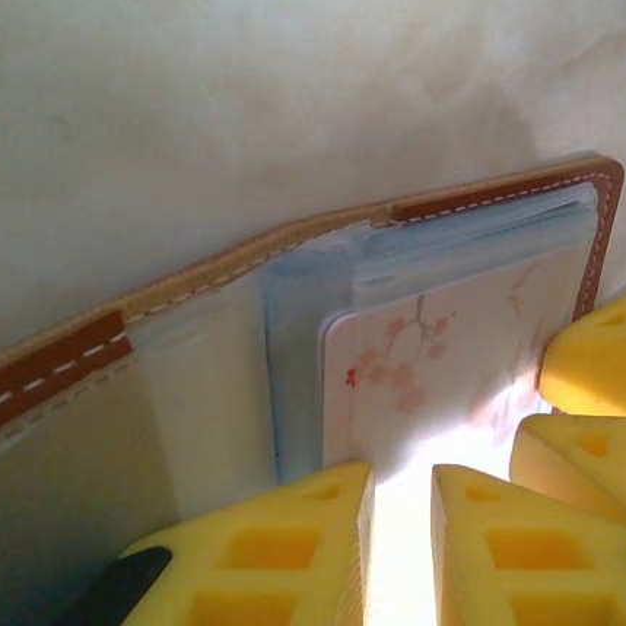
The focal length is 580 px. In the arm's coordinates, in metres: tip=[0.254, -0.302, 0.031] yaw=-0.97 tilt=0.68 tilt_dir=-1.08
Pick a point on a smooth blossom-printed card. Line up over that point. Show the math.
Smooth blossom-printed card: pixel (435, 349)
Where the gripper would land: (384, 472)
Offset right in the image ~ 0.011 m
Offset up in the image ~ 0.021 m
Image right, in the arm's axes = (cos(yaw), sin(yaw)) = (cos(-0.97), sin(-0.97)) = (0.565, -0.825)
Image up, in the arm's axes = (-sin(yaw), cos(yaw)) = (0.825, 0.565)
Move = offset right * image right + offset up * image up = 0.011 * (0.565, -0.825) + 0.021 * (0.825, 0.565) = (0.024, 0.003) m
New position = tip + move = (0.254, -0.302) + (0.024, 0.003) = (0.278, -0.299) m
Distance to move = sqrt(0.024**2 + 0.003**2) = 0.024 m
Lined up before moving (within 0.02 m)? 0.024 >= 0.02, so no
